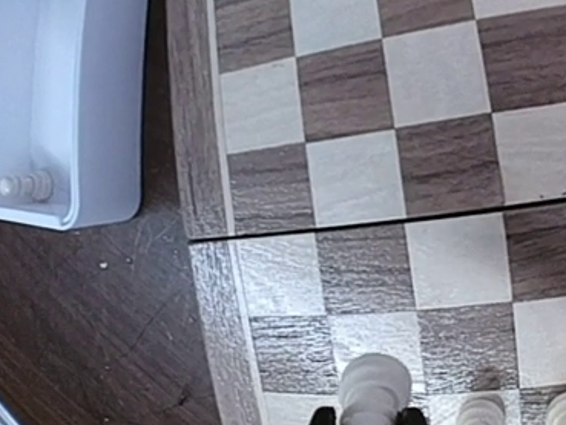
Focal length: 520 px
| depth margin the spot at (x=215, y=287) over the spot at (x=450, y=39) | 0.045 m |
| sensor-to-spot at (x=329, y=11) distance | 0.164 m |
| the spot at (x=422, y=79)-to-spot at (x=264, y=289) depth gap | 0.031 m |
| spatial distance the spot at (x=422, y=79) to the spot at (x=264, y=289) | 0.089 m |
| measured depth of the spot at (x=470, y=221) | 0.150 m |
